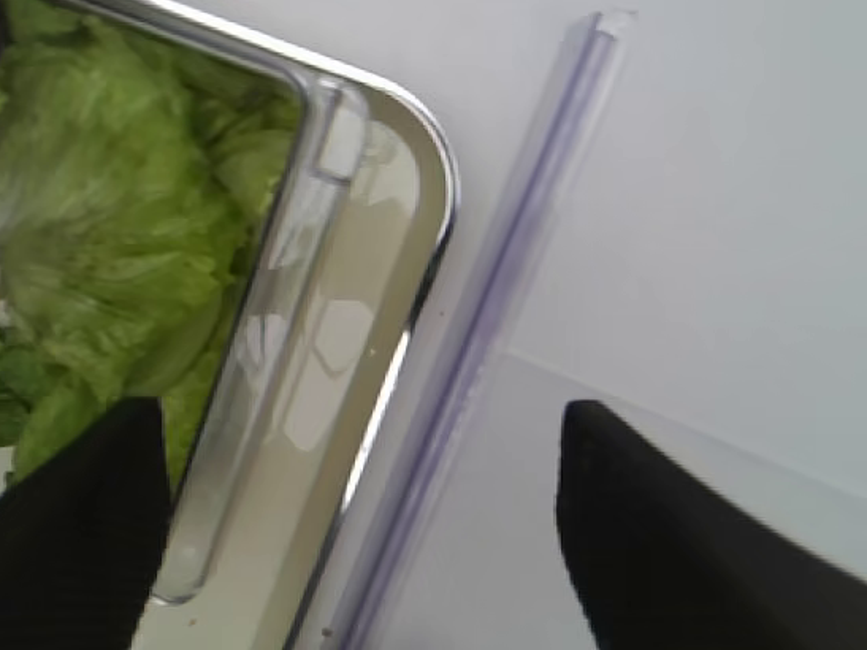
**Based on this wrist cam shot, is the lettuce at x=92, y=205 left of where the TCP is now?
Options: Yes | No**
Yes

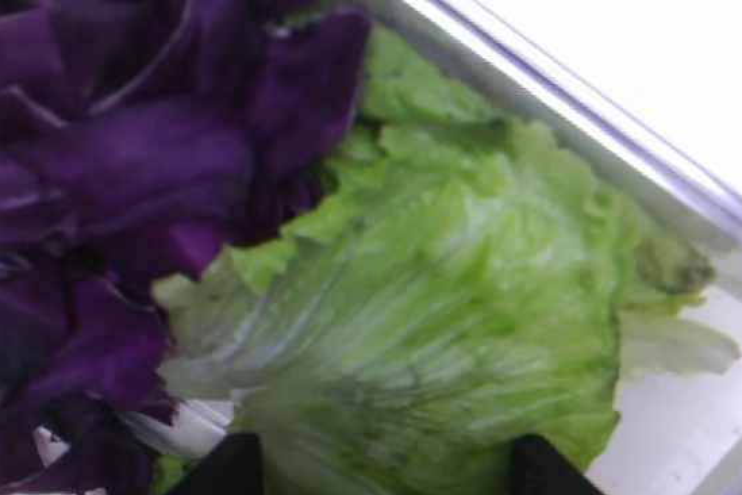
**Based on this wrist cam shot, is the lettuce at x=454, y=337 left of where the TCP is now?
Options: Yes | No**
No

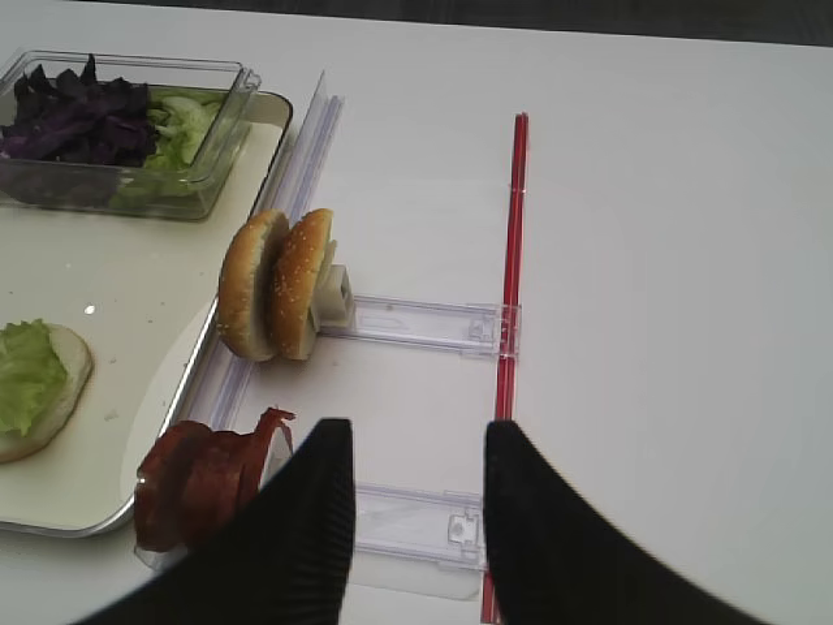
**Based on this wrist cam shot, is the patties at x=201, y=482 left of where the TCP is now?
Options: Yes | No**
Yes

